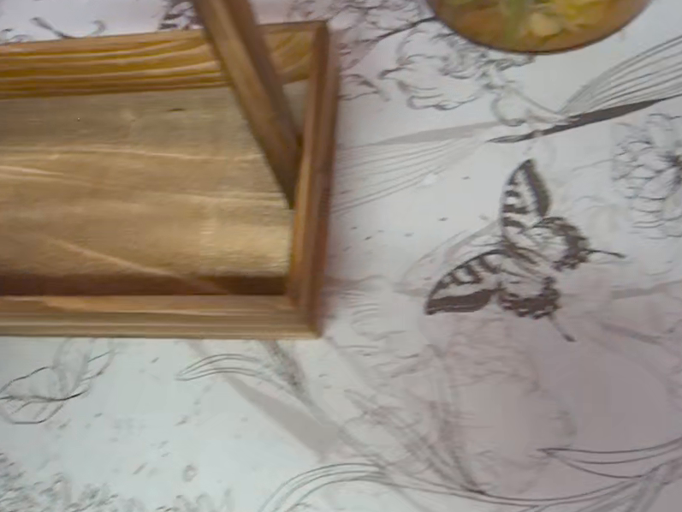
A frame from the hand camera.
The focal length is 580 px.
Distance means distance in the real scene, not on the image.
Query: From the point at (x=394, y=261), how far is the point at (x=590, y=435)? Roughly is fine. Say it as you would aloud.
Result: eleven centimetres
Query: The point at (x=58, y=235) — depth? Roughly is fine. Say it as you would aloud.
Result: thirty-two centimetres
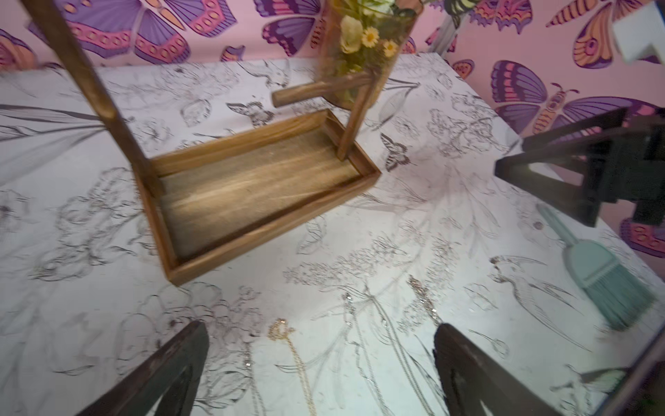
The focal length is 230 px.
Query: From the point at (x=286, y=332), how far is the point at (x=180, y=370)? Roughly is fine. Say it as you would aloud.
Result: twenty centimetres
Query: The point at (x=417, y=182) — depth? Roughly is fine. Say it as you would aloud.
Result: forty-two centimetres
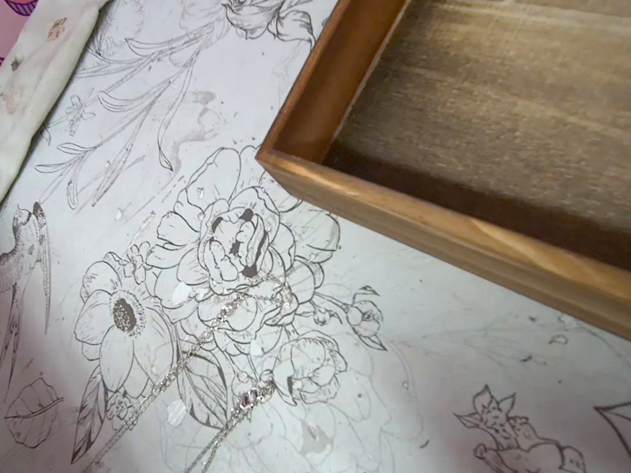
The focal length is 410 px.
Query: From the point at (x=113, y=202), how far is the point at (x=175, y=428)? Roughly is fine. Say it as you would aloud.
Result: fifteen centimetres
Query: The point at (x=624, y=305) — depth? Roughly is fine. Say it as you would aloud.
Result: twelve centimetres
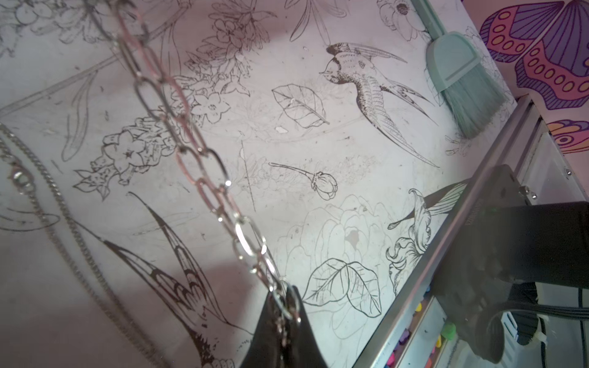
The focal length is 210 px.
Query: From the point at (x=466, y=89), how far is the point at (x=213, y=230)? Roughly is fine. Say it as you would aloud.
Result: thirty-two centimetres
Query: The point at (x=313, y=63) — depth? Roughly is fine. Say it as you would aloud.
Result: seventeen centimetres
